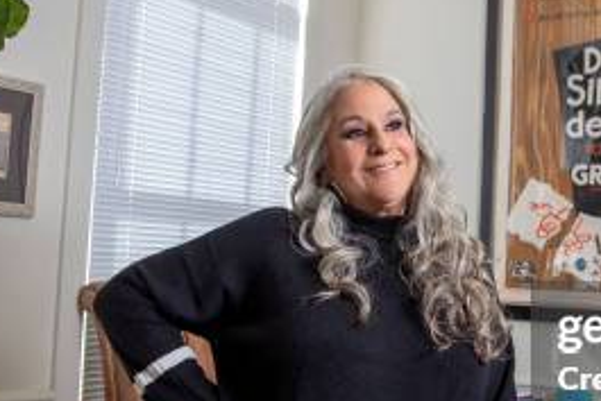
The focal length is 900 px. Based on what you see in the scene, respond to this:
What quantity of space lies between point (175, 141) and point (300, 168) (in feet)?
6.19

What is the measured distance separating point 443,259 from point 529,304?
7.53ft

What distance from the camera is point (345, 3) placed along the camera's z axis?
4.27 meters

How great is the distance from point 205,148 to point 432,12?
51.4 inches

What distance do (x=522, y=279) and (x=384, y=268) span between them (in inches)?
91.6

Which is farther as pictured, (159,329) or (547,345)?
(547,345)

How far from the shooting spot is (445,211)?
1571 mm

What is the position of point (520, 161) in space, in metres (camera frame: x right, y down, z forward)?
(0.94, -0.16, 3.75)

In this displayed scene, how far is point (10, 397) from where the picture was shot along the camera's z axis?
279cm

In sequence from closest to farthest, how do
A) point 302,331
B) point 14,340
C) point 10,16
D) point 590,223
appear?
point 10,16, point 302,331, point 14,340, point 590,223

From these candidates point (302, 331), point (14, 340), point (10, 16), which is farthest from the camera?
point (14, 340)

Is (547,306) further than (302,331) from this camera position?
Yes

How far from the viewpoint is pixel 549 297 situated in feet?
11.8

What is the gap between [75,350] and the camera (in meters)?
2.99

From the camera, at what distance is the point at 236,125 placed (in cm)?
370

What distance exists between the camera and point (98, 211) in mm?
3150

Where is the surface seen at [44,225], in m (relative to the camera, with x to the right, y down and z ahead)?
(-0.78, 0.08, 2.90)

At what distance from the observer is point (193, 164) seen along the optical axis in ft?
11.5

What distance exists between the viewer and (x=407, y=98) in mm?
1607

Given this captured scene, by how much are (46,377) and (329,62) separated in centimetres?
194

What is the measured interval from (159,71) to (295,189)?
189 cm

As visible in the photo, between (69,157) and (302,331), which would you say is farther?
(69,157)

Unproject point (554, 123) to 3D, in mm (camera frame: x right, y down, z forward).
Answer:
(1064, -324, 3678)
